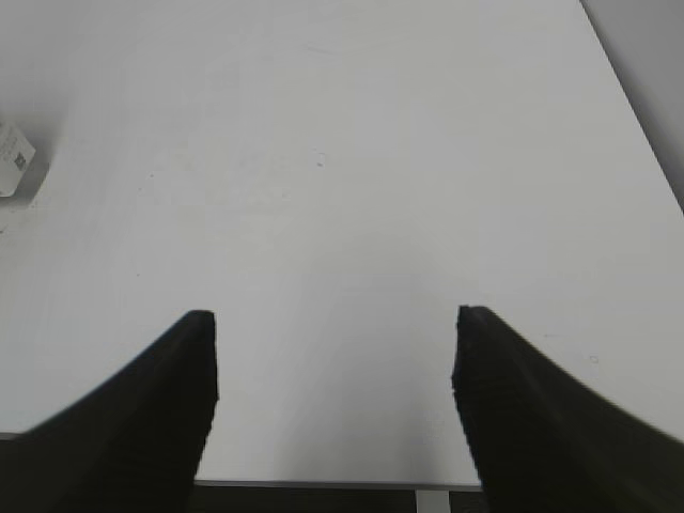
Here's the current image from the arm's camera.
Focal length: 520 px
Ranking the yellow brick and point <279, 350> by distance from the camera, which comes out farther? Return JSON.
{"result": null}

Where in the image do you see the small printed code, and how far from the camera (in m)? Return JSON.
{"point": [18, 160], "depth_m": 0.424}

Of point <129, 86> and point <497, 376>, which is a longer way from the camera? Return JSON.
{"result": "point <129, 86>"}

